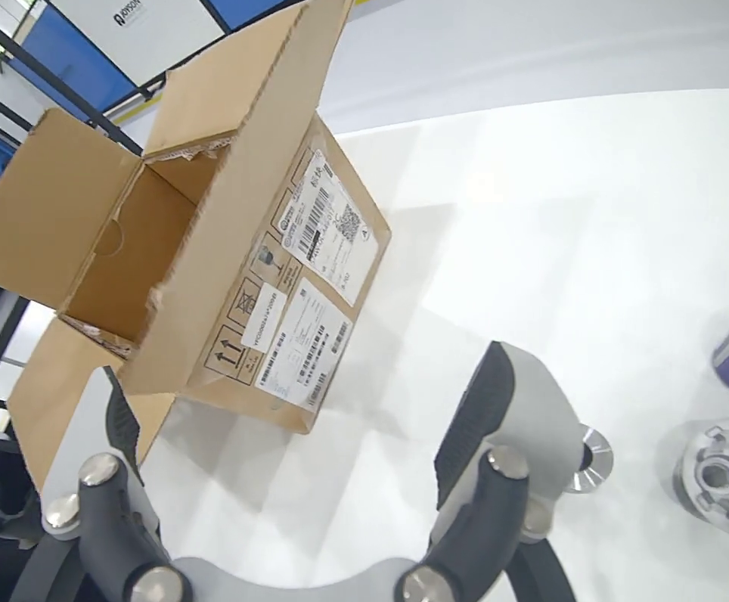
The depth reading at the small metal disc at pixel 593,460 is 0.212 metres.
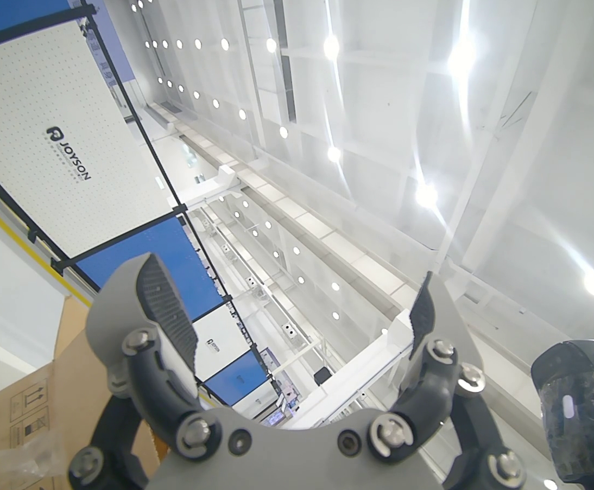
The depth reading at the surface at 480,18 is 3.121 metres.
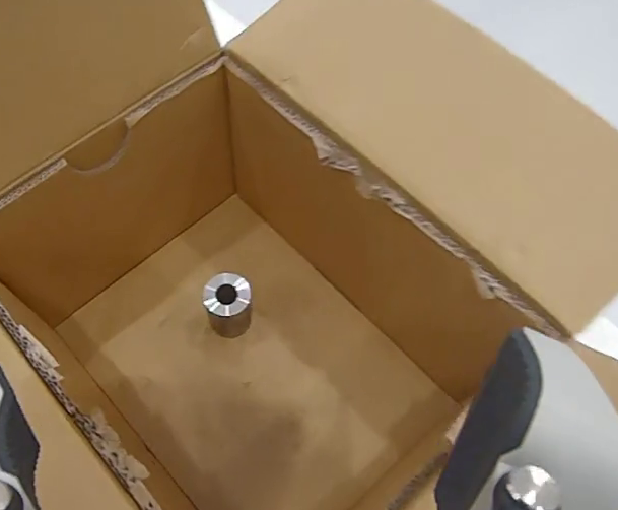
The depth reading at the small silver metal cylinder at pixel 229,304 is 0.407 metres.
